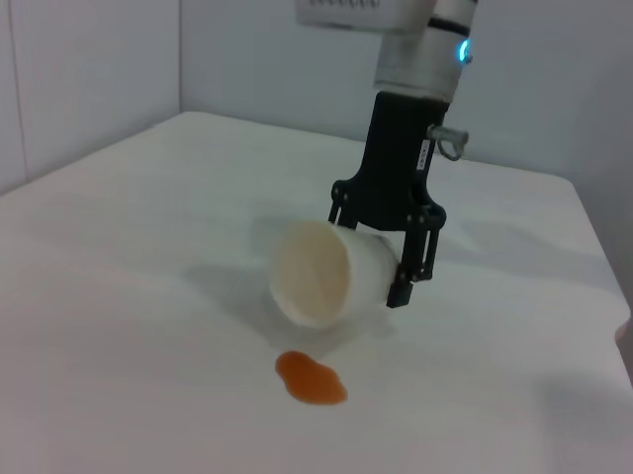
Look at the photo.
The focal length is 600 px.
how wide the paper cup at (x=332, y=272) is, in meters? 0.083 meters
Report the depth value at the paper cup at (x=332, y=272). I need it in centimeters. 40.2 centimeters
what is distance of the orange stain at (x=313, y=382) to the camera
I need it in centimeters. 39.2 centimeters
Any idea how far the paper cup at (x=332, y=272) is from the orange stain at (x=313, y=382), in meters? 0.073 meters
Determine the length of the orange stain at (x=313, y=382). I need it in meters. 0.053 meters
